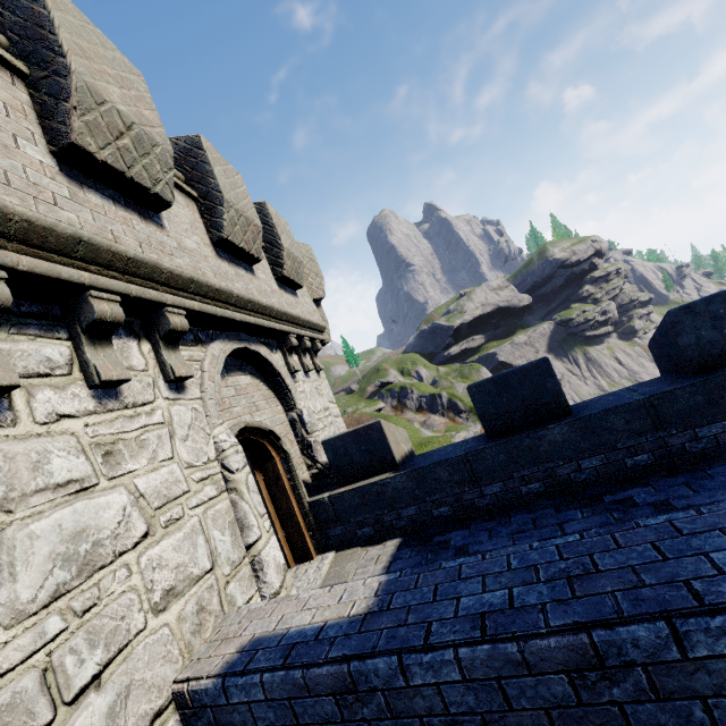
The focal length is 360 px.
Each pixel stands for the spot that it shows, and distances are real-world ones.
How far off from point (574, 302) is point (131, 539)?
90.0 meters

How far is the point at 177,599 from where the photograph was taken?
3342mm

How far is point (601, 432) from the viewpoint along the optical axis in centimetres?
532

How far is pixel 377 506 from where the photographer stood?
258 inches

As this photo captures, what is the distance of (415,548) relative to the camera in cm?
579

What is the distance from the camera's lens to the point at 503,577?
2611 mm

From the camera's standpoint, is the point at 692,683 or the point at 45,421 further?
the point at 45,421

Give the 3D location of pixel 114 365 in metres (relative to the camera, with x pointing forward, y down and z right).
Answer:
(3.50, 0.03, -2.40)

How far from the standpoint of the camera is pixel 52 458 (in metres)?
2.81

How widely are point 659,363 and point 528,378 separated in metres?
2.38

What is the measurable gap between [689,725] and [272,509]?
6228 millimetres

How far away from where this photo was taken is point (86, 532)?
2.83m

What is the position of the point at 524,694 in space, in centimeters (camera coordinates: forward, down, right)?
(204, 187, 91)

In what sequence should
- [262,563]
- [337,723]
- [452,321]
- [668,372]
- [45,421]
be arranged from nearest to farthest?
[337,723] < [45,421] < [262,563] < [668,372] < [452,321]

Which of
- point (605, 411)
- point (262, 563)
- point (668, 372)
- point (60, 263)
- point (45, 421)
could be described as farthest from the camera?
point (668, 372)

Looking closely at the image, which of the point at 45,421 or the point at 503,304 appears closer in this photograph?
the point at 45,421

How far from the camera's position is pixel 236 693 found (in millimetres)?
2729

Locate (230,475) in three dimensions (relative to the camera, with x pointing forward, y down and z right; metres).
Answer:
(4.62, 1.44, -1.68)

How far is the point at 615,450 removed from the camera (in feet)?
17.4

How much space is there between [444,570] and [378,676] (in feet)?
3.05

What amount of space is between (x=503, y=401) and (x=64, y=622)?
5.72 metres

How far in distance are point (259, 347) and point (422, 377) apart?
64.9 m

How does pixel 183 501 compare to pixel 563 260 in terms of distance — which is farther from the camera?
pixel 563 260
